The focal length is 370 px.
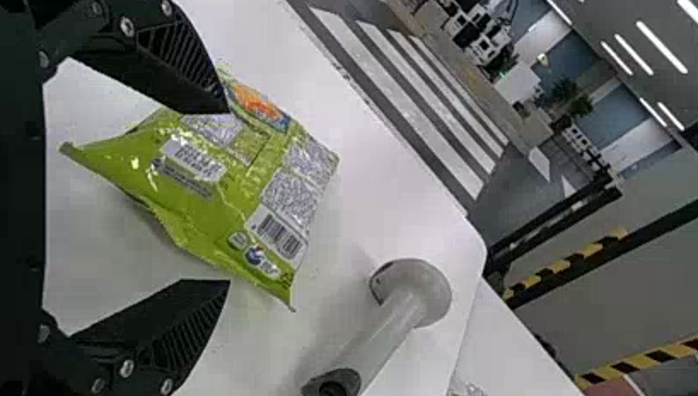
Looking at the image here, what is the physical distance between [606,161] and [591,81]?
277.8cm

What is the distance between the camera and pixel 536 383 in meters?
0.574

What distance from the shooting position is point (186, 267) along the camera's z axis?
27.0 centimetres

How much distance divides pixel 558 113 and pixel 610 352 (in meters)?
12.773

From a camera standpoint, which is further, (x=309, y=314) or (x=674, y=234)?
(x=674, y=234)

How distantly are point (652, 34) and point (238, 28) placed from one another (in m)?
8.442

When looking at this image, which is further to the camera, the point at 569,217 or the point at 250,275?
the point at 569,217

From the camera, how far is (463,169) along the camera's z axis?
336.8 centimetres

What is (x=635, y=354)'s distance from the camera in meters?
2.018

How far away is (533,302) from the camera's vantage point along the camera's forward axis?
7.387ft

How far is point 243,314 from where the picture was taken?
0.898 ft

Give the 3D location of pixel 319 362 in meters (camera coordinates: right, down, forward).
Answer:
(-0.023, 0.129, 0.290)

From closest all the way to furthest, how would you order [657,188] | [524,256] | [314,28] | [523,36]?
1. [657,188]
2. [524,256]
3. [314,28]
4. [523,36]

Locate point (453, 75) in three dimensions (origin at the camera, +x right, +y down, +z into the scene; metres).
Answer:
(1.753, -2.057, 6.182)

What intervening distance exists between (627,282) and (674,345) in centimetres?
38.8

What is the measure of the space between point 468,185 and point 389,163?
2813 mm

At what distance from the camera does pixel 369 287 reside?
0.381 meters

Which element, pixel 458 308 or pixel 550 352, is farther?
pixel 550 352

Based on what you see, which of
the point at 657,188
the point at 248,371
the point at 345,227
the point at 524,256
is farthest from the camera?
the point at 524,256

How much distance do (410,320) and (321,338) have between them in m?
0.075

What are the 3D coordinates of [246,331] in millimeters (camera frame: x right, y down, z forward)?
(-73, 96, 267)

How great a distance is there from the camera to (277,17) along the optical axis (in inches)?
25.27

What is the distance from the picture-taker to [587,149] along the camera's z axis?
41.432ft
